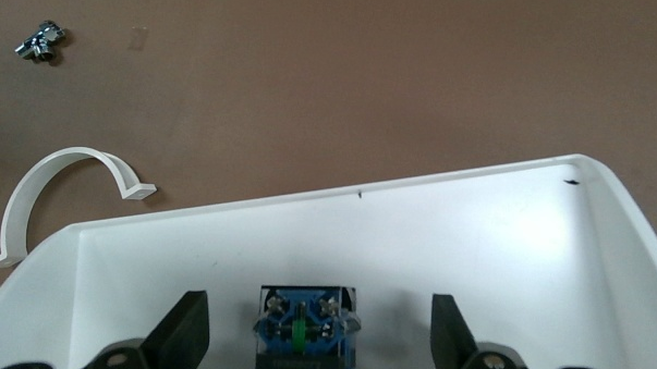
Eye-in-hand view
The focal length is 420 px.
* **offset from gripper axis to the button seen at (306, 341) (millimetres; positive means right and down):** (-6, +10)
* **depth of the drawer seen at (610, 217) (millimetres):** 163
* **the drawer seen at (610, 217) left/right of gripper:** right
* **the drawer seen at (610, 217) height off gripper centerline, wrist view (millimetres; positive means down):** -35
